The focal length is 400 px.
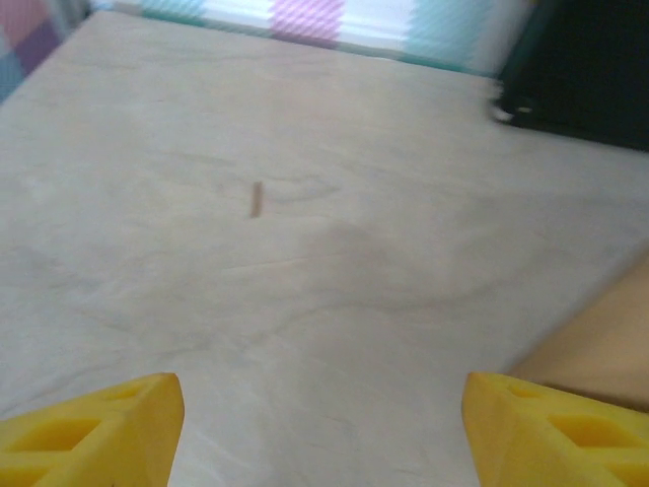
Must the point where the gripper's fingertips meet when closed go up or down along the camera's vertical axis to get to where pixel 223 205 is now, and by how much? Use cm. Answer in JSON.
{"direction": "up", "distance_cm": 6.8}

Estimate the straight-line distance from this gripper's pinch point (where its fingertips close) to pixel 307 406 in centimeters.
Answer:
16.8

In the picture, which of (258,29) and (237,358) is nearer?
(237,358)

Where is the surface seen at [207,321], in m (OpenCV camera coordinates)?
(-0.076, 0.052, 0.272)

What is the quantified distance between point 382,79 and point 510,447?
0.466 m

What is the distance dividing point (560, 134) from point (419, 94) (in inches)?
6.42

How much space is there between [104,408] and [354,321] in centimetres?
22.3

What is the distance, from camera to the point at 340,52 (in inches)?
19.65

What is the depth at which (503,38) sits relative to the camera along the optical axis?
48.9 centimetres

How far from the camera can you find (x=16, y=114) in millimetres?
369

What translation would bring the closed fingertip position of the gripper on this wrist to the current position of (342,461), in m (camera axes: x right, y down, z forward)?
(0.013, 0.091, 0.139)

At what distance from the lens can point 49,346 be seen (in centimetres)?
25.0

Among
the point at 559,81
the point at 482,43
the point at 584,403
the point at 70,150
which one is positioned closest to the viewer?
the point at 584,403

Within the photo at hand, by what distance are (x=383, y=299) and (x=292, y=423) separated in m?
0.109

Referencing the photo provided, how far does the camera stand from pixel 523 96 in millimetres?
406

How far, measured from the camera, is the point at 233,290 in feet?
0.945

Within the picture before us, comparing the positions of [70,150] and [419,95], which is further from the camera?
[419,95]

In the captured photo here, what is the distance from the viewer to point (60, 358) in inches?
9.72

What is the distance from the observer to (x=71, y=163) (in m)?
0.341

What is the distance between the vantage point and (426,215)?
35.2 cm

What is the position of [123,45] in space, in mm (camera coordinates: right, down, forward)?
(-226, -231, 456)

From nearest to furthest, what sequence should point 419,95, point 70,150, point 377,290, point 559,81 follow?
point 377,290, point 70,150, point 559,81, point 419,95

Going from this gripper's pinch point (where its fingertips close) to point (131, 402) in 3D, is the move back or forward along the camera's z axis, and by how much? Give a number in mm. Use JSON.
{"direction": "back", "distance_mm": 18}

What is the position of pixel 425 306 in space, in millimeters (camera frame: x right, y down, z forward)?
(80, 46, 298)

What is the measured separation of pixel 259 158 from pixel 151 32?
253 mm

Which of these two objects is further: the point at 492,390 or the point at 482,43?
the point at 482,43

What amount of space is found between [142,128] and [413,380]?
327mm
